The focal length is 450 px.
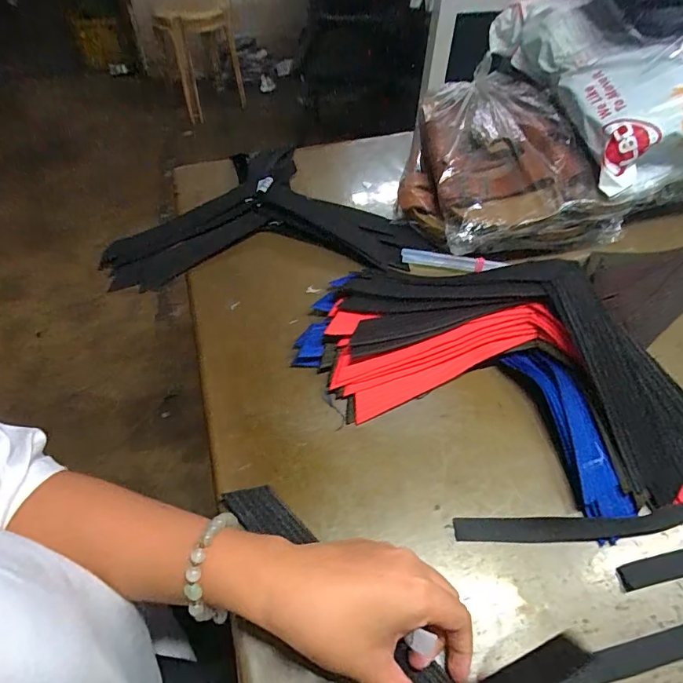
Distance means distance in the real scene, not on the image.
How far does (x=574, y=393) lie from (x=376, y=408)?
16.5 centimetres

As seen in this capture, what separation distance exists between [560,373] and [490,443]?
0.087 m

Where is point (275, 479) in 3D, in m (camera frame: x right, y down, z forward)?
(-0.050, 0.105, 0.340)

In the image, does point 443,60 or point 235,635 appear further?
point 443,60

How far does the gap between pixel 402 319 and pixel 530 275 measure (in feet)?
0.391

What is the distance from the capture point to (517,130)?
1.670ft

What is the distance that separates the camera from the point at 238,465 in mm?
348

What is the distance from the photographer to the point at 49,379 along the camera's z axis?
467 millimetres

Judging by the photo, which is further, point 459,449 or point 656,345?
point 656,345

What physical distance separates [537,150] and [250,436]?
1.405ft

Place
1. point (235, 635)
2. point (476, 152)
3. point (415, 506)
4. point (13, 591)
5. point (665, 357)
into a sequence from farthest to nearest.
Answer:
point (476, 152) → point (665, 357) → point (415, 506) → point (235, 635) → point (13, 591)

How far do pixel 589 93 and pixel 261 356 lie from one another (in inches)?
17.56

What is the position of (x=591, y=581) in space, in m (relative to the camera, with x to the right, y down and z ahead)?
(0.171, 0.164, 0.304)

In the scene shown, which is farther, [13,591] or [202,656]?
[202,656]

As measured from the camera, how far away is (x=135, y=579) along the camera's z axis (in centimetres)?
27.1

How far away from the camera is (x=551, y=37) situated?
1.772 feet

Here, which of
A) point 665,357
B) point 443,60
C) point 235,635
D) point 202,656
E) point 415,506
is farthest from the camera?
point 443,60

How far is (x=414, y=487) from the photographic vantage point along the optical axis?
0.340m

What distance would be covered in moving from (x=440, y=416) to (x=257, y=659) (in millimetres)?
215

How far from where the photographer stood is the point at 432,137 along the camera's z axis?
1.784 ft

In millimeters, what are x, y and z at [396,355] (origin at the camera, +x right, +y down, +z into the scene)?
(49, 12, 391)

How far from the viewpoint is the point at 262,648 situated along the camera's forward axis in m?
0.277

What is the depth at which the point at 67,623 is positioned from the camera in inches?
7.99
